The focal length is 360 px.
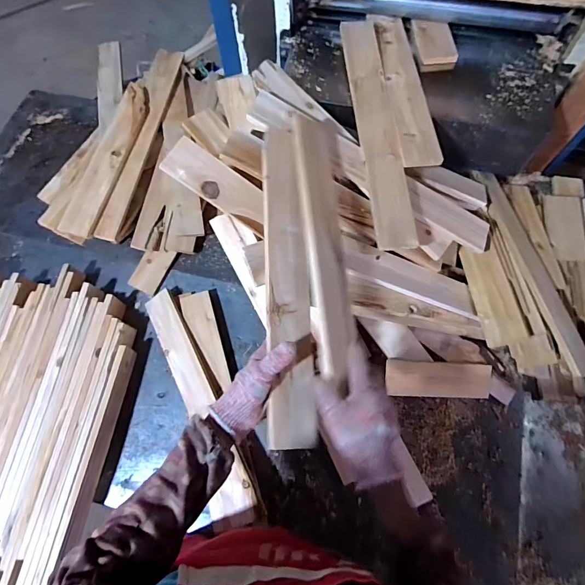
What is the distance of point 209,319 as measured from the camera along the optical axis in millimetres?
791

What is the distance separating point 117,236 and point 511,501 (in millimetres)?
989

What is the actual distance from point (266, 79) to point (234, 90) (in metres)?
0.070

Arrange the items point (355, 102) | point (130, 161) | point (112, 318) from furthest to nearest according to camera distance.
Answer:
point (130, 161), point (112, 318), point (355, 102)

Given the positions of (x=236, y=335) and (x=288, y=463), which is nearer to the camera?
(x=288, y=463)

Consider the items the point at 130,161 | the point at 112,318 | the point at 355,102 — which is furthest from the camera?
the point at 130,161

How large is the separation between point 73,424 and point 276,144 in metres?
0.648

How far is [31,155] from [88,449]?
2.735ft

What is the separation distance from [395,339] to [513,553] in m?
0.431

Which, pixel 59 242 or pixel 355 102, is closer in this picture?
pixel 355 102

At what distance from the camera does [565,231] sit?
0.783m

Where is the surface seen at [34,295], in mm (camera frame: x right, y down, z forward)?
(-581, 7, 797)

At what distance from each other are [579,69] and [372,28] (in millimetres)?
408

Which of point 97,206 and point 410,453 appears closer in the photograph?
point 410,453

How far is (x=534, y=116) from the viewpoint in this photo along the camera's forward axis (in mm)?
683

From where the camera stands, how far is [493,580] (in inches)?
24.68

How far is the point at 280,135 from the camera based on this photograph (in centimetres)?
57.8

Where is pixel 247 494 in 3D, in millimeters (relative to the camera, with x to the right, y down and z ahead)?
(-82, 370, 645)

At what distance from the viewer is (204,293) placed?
0.827m

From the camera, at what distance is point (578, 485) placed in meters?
0.677

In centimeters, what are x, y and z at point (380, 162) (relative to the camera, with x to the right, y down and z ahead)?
(16.0, -23.5, 65.1)

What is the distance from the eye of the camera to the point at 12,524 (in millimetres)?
628

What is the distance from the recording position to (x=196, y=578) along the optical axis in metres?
0.286
